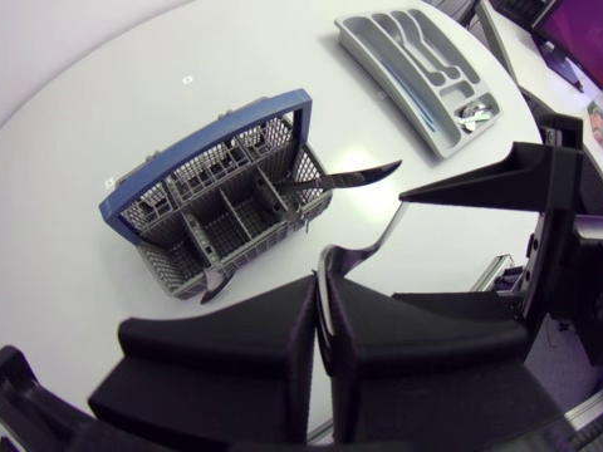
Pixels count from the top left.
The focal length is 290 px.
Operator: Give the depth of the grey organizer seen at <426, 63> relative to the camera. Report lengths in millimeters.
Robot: Roughly 540mm.
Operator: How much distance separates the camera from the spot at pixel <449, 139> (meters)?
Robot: 0.495m from the camera.
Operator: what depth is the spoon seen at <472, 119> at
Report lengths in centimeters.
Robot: Approximately 51.6cm.
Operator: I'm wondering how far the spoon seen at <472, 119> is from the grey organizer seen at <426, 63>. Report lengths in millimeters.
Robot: They're about 174mm apart.
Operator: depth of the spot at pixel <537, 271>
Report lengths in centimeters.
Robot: 11.3cm from the camera.
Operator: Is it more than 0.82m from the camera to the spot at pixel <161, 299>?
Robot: No.
